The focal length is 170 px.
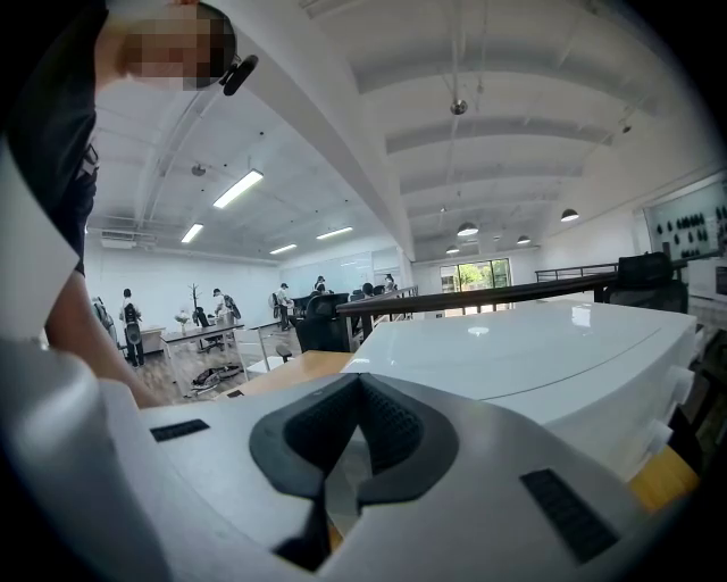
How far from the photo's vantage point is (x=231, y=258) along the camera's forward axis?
5.113 m

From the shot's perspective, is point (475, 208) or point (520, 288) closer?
point (520, 288)

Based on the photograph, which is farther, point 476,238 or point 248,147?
point 476,238

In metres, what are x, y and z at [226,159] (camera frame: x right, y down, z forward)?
(-2.459, -2.363, 2.181)

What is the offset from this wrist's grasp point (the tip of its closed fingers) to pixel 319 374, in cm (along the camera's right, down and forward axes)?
(-17.4, 32.0, 58.2)

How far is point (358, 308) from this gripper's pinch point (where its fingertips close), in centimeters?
87.8

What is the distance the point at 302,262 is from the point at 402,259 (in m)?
3.591

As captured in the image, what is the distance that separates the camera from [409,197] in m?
4.609

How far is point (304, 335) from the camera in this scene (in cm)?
107.3

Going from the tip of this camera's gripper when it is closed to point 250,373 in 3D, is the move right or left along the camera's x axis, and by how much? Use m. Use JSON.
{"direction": "left", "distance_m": 1.159}

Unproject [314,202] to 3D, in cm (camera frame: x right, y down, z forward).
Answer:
(-134.2, -244.8, 447.2)

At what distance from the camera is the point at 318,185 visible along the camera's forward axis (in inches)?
146.40

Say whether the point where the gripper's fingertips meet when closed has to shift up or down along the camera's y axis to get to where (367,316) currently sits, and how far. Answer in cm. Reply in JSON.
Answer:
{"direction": "down", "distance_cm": 10.6}

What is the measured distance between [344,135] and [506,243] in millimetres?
7724

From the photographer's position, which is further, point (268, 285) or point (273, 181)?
point (268, 285)

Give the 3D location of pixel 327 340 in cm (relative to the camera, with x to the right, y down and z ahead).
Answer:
(-22.9, 35.0, 112.5)

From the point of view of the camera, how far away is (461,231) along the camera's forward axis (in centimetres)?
375.2

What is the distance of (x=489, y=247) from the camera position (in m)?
5.861

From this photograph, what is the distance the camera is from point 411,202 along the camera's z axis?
4937mm

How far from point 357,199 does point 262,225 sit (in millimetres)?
3277

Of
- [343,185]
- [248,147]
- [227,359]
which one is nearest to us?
[248,147]

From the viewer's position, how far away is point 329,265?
600.1 cm

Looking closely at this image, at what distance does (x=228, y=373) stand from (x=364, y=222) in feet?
18.966

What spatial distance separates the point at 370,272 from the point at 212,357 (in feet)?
16.818

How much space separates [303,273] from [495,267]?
7499 millimetres

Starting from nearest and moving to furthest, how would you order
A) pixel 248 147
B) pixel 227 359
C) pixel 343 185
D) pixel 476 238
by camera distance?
1. pixel 248 147
2. pixel 227 359
3. pixel 343 185
4. pixel 476 238

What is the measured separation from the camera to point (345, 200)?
4584 millimetres
